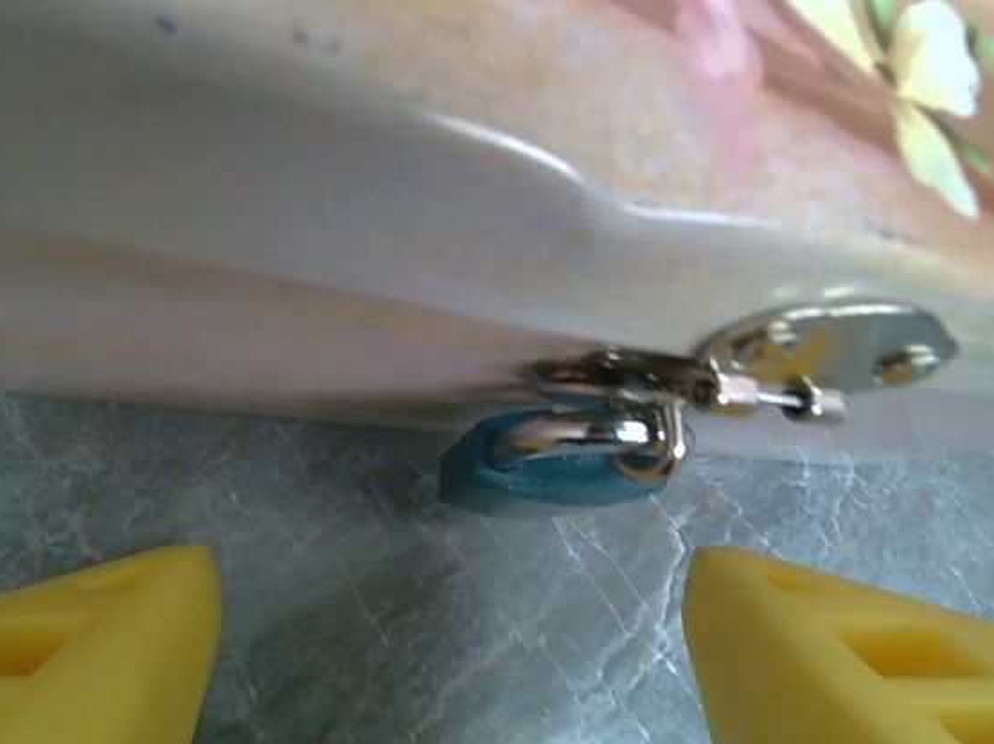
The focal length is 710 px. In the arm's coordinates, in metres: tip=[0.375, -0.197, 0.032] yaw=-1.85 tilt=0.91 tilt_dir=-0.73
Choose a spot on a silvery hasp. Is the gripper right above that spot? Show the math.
Silvery hasp: at (811, 349)
Going straight down, the gripper lands at: (392, 578)
Offset right in the image ≈ 0.000 m
Offset up in the image ≈ 0.017 m
Image right, in the arm's axes = (cos(yaw), sin(yaw)) = (cos(-1.85), sin(-1.85)) = (-0.276, -0.961)
Image up, in the arm's axes = (-sin(yaw), cos(yaw)) = (0.961, -0.276)
Move = offset right × image right + offset up × image up = 0.000 × (-0.276, -0.961) + 0.017 × (0.961, -0.276) = (0.016, -0.005) m
Target = tip + move = (0.375, -0.197) + (0.016, -0.005) = (0.391, -0.202) m
Length of the move = √(0.016² + (-0.005)²) = 0.017 m
Lined up (within 0.02 m)? 0.017 < 0.02, so yes
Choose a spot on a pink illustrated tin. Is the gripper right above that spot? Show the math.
Pink illustrated tin: at (417, 121)
Going straight down, the gripper lands at: (392, 578)
Offset right in the image ≈ -0.035 m (measured in the arm's xy plane; from this camera angle, the point appears right of the landing spot)
Offset up in the image ≈ 0.021 m
Image right, in the arm's axes = (cos(yaw), sin(yaw)) = (cos(-1.85), sin(-1.85)) = (-0.276, -0.961)
Image up, in the arm's axes = (-sin(yaw), cos(yaw)) = (0.961, -0.276)
Move = offset right × image right + offset up × image up = -0.035 × (-0.276, -0.961) + 0.021 × (0.961, -0.276) = (0.030, 0.028) m
Target = tip + move = (0.375, -0.197) + (0.030, 0.028) = (0.405, -0.169) m
Length of the move = √(0.030² + 0.028²) = 0.041 m
Lined up (within 0.02 m)? 0.041 ≥ 0.02, so no
